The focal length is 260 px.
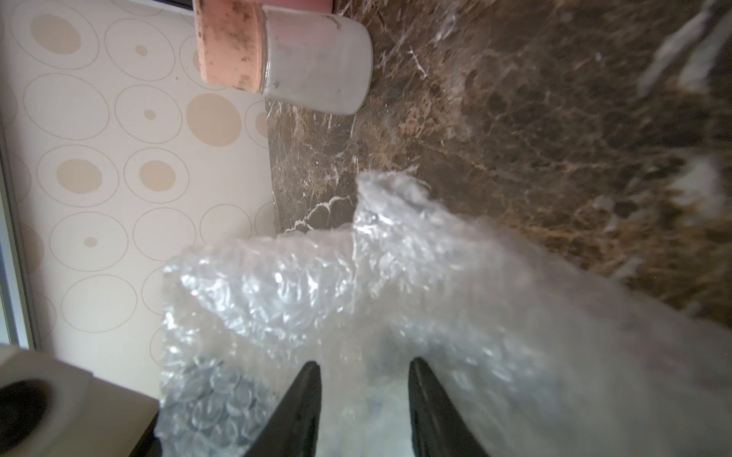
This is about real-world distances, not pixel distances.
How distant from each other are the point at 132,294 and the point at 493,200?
667 mm

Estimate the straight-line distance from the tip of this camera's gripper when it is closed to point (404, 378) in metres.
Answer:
0.030

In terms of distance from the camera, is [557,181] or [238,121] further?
[238,121]

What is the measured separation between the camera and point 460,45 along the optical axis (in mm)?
129

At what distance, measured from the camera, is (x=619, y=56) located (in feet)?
0.265

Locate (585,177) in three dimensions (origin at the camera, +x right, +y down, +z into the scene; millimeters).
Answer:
(79, -16, 91)

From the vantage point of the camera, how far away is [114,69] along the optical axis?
0.476m

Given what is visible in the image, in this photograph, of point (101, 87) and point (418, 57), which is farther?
point (101, 87)

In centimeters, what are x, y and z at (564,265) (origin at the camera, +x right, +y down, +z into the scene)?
(7.7, 1.4, 9.8)

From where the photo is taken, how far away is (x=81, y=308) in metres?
0.474

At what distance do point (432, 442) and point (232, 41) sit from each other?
0.662 feet

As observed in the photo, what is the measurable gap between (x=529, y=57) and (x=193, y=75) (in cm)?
65.1

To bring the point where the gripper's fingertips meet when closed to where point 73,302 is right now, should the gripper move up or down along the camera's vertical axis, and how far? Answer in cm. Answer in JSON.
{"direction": "down", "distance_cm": 7.9}

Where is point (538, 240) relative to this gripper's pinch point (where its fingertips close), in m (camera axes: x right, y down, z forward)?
(0.072, -0.046, 0.011)

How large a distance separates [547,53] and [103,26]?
71.4 centimetres

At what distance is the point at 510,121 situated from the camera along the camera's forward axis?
111 millimetres

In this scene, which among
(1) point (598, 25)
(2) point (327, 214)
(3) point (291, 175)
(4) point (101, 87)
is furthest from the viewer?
(4) point (101, 87)

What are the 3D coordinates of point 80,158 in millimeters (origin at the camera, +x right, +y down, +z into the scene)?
(-513, -116, 461)

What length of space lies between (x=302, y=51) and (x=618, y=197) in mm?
181

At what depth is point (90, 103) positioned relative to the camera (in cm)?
46.3

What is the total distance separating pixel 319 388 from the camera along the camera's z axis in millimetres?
96

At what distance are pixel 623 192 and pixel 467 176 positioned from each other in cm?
6.0

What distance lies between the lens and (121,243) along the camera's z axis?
496 millimetres

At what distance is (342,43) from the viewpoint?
0.179 m

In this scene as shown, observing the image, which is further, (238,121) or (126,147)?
(238,121)

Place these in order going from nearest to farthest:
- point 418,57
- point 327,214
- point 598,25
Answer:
point 598,25 < point 418,57 < point 327,214

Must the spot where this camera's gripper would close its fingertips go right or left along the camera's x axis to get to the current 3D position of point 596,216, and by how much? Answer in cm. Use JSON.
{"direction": "right", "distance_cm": 8.0}
